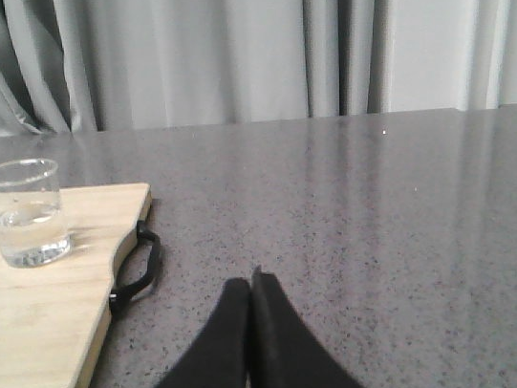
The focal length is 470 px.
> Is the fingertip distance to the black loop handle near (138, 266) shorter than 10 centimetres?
No.
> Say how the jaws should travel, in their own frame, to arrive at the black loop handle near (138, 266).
Left 8.3 centimetres, down 10.8 centimetres and forward 20.4 centimetres.
